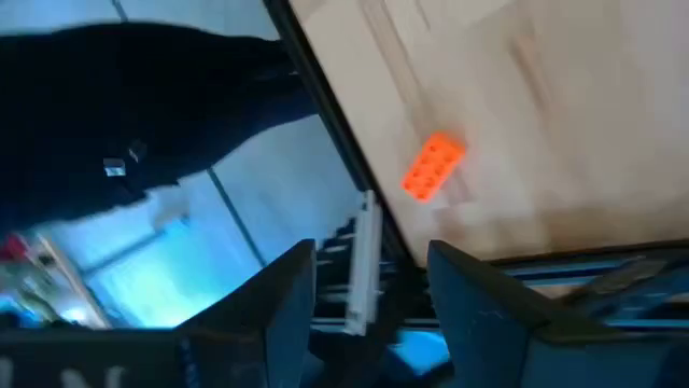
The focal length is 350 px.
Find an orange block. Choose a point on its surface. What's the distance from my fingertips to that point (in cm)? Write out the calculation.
Where the fingertips would meet: pixel (379, 253), depth ≈ 10.9 cm
Orange block: pixel (433, 165), depth ≈ 32.5 cm
Forward = object depth − fingertip depth = 32.5 − 10.9 = 21.6 cm
Right of the fingertips ≈ 7.1 cm
Down from the fingertips ≈ -4.5 cm
Straight-line distance = √(forward² + right² + down²) = √(21.6² + 7.1² + (-4.5)²) = 23.2 cm
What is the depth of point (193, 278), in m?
2.50
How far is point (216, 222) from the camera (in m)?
2.12
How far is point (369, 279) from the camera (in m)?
0.39
